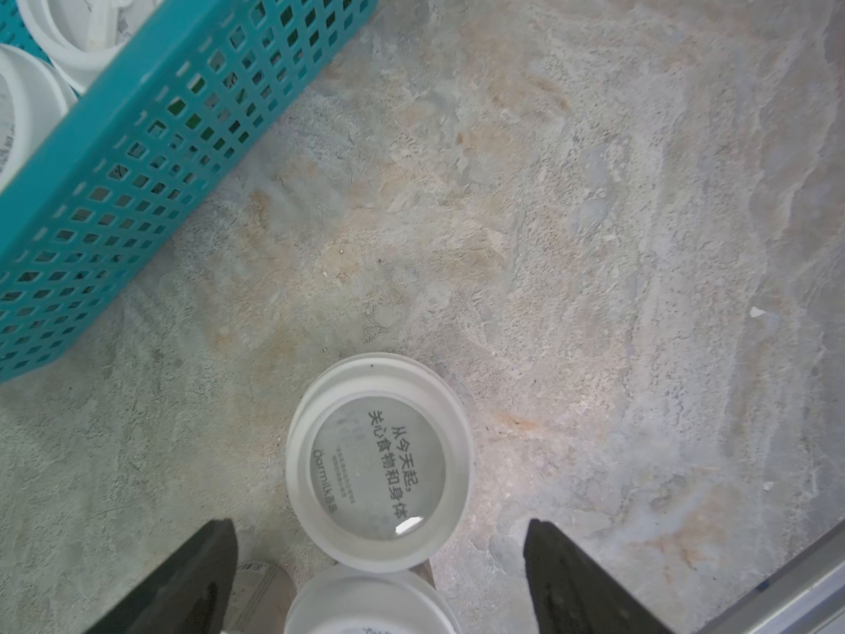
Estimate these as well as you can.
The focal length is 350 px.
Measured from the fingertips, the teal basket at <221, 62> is 16.2 centimeters away.
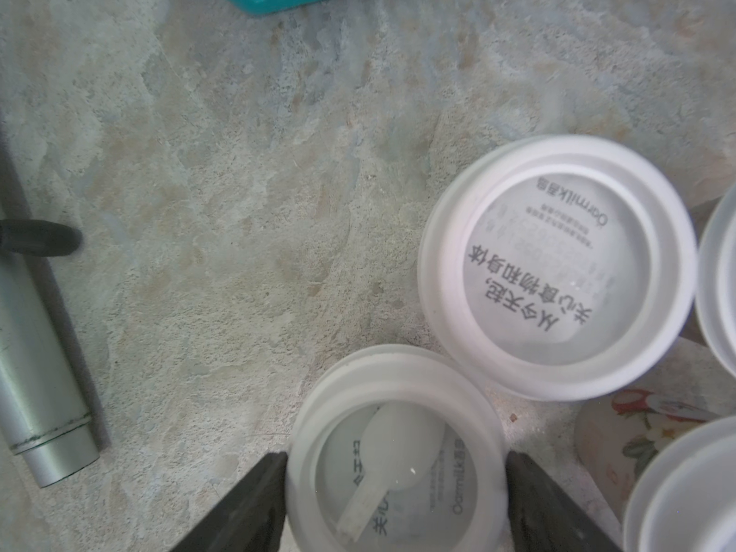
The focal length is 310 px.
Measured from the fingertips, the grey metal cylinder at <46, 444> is 19.4 centimeters away.
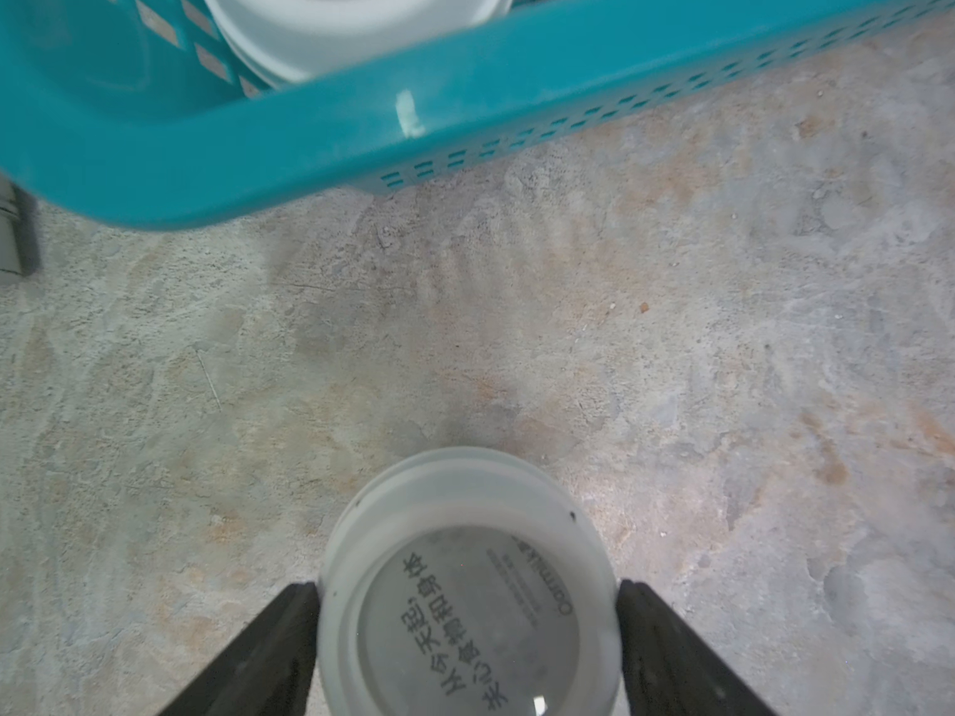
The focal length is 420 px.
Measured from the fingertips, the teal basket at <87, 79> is 11.7 centimeters away.
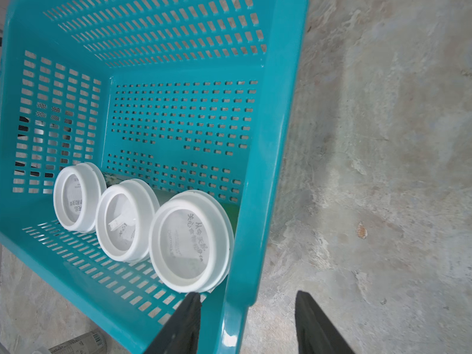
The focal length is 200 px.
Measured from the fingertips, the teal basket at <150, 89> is 29.1 centimeters away.
